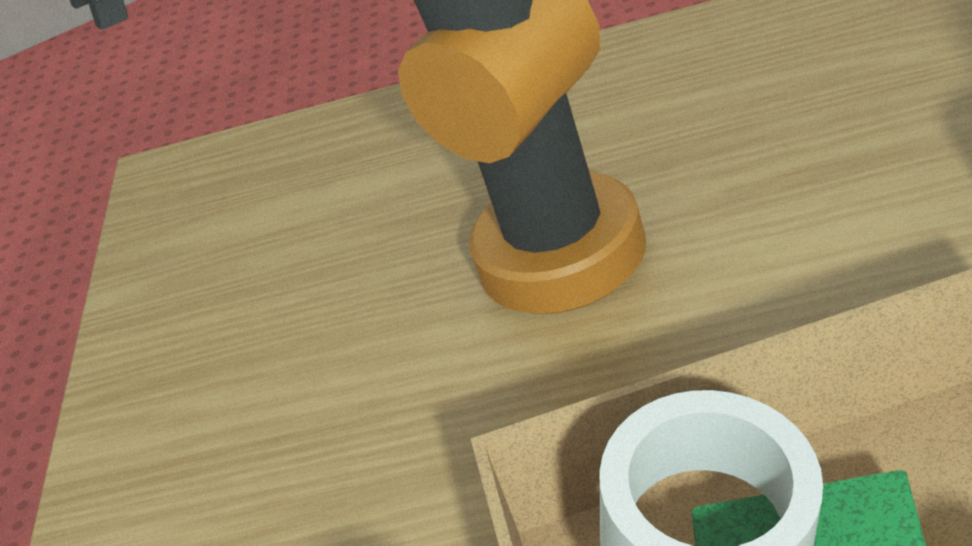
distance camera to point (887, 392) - 894 mm
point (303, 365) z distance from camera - 1077 mm
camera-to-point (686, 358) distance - 983 mm
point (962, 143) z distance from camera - 1068 mm
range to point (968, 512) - 832 mm
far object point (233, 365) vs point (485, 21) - Point (233, 365)
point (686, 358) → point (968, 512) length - 208 mm
